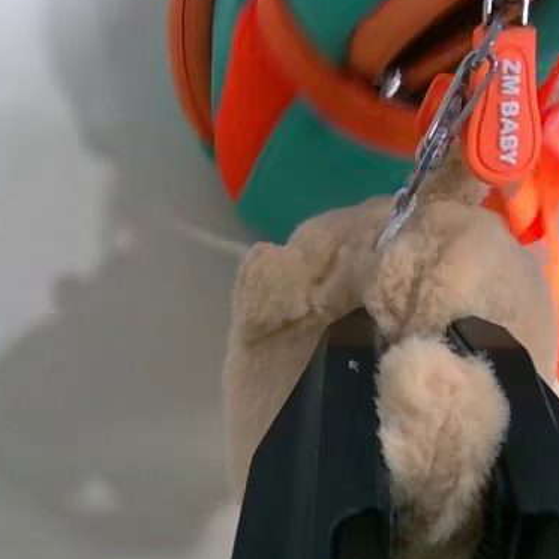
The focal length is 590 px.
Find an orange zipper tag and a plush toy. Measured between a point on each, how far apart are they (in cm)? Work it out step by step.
Orange zipper tag: at (504, 140), depth ≈ 8.9 cm
Plush toy: at (453, 266), depth ≈ 9.2 cm
Gap across the image ≈ 2.0 cm
Depth gap = 9.2 - 8.9 = 0.3 cm
Distance = sqrt(gap across the image^2 + depth gap^2) = sqrt(2.0^2 + 0.3^2) = 2.0 cm
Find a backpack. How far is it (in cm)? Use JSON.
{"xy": [376, 50], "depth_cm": 11.8}
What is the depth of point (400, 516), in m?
0.064
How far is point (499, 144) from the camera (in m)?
0.088
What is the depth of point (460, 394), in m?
0.066
